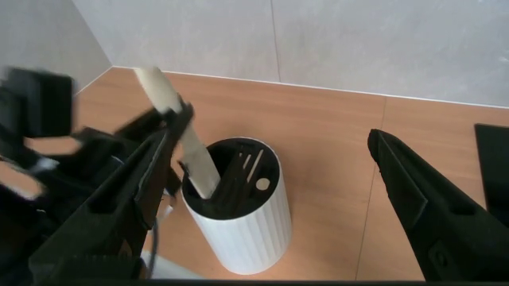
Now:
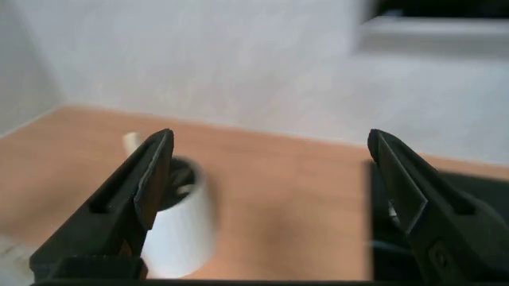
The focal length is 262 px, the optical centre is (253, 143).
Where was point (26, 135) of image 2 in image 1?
[85, 97]
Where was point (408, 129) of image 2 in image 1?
out of view
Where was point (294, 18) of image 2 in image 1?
out of view
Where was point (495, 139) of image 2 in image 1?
out of view
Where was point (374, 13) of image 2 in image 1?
out of view
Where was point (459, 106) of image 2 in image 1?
out of view
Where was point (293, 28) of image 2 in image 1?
out of view
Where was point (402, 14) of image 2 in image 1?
out of view
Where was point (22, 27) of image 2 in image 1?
out of view
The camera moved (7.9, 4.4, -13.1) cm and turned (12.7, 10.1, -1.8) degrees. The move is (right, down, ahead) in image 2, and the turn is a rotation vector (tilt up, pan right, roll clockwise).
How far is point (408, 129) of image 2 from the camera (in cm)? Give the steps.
In image 1: out of view, so can't triangulate
Estimated depth ≈ 78.2 cm
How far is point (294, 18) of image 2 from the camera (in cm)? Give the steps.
In image 1: out of view, so can't triangulate
Estimated depth ≈ 70.3 cm
